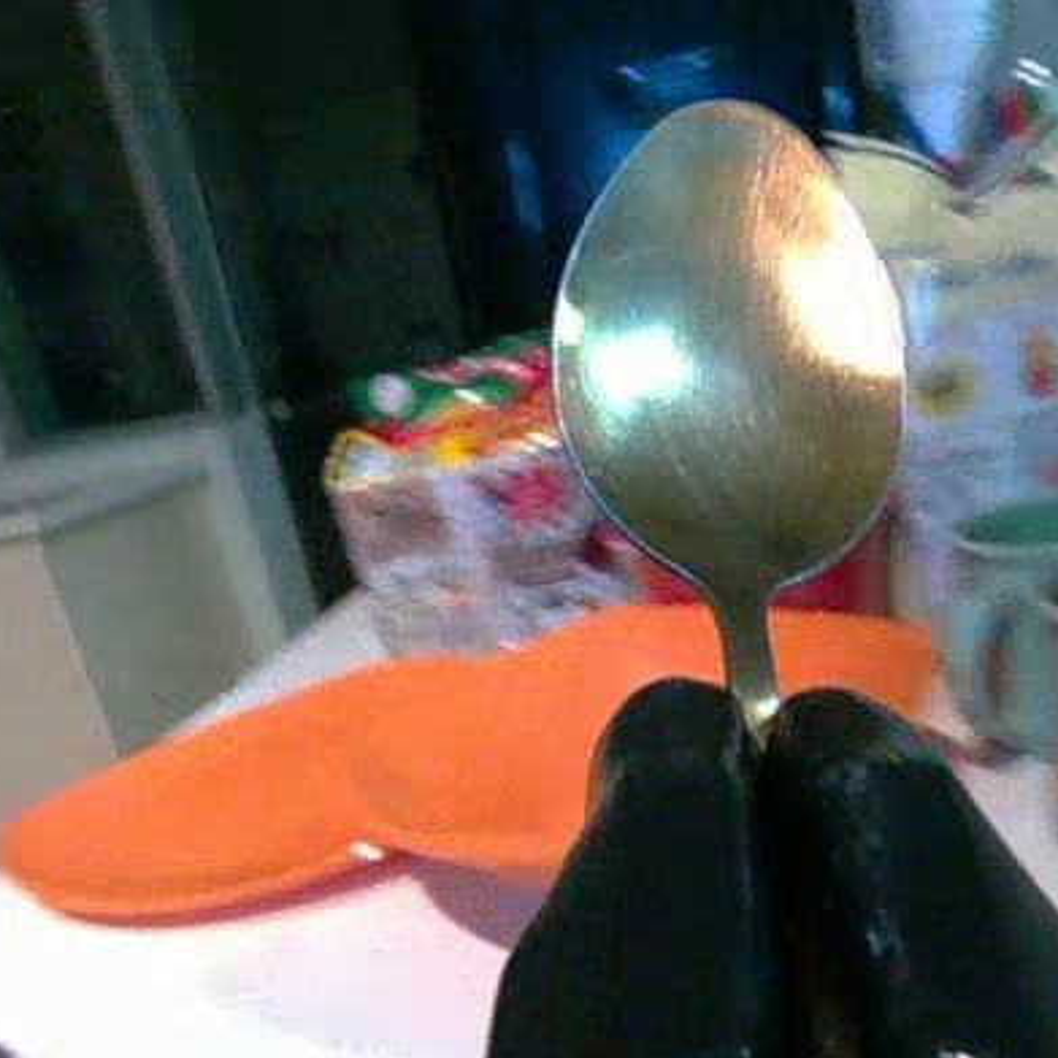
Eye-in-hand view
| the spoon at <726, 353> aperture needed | 4.2 centimeters. |
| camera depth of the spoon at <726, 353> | 12.2 centimeters. |
